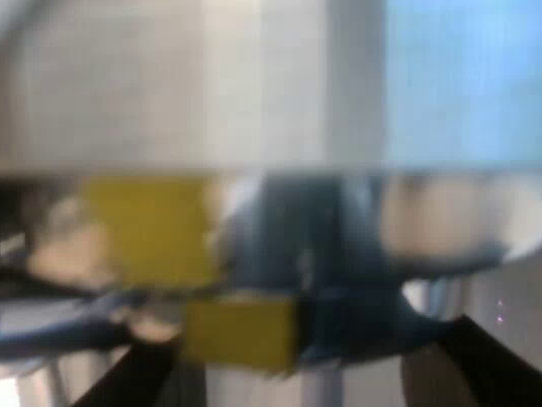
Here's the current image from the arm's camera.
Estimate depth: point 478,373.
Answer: 8.5 cm
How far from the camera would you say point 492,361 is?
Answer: 8.6 cm
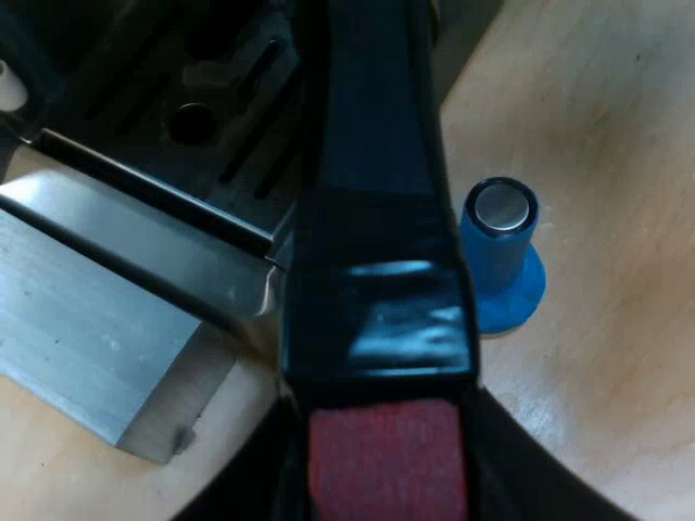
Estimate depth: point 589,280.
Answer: 28.6 cm
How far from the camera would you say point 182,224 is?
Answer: 24.8 cm
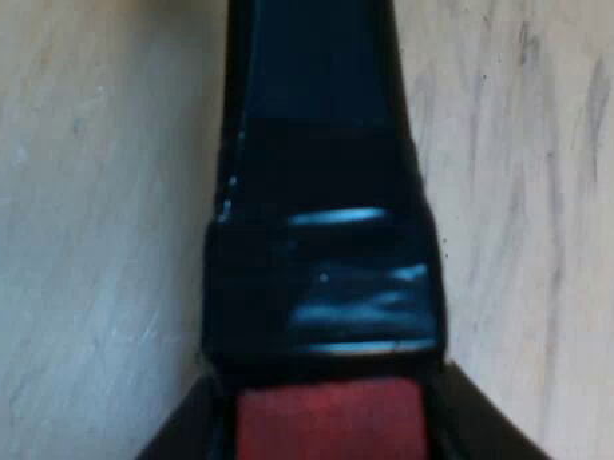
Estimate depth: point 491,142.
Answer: 22.0 cm
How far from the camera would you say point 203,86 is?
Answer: 21.6 cm
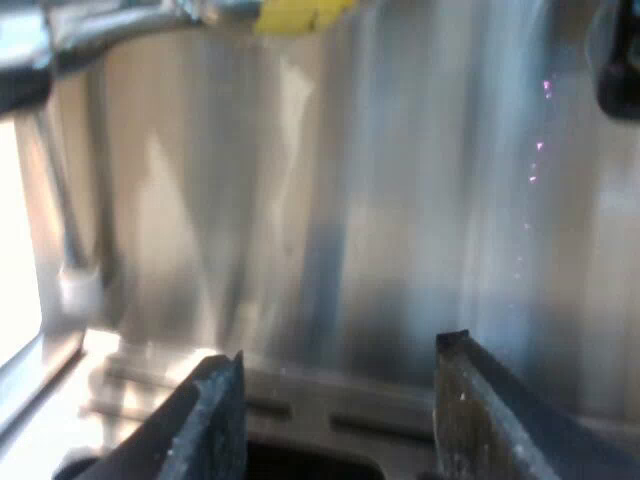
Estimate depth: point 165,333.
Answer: 22.7 cm
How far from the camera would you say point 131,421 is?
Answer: 19.3 cm
